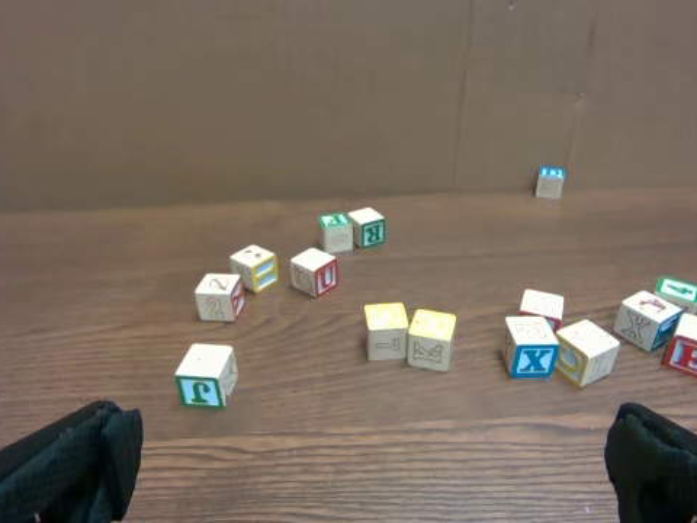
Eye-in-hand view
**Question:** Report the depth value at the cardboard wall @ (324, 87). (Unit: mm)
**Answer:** 561 mm

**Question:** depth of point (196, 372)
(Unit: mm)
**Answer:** 303 mm

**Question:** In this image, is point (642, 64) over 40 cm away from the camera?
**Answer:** yes

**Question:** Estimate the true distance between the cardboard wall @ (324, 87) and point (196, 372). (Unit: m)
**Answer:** 0.385 m

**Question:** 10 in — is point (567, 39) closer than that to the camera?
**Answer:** no

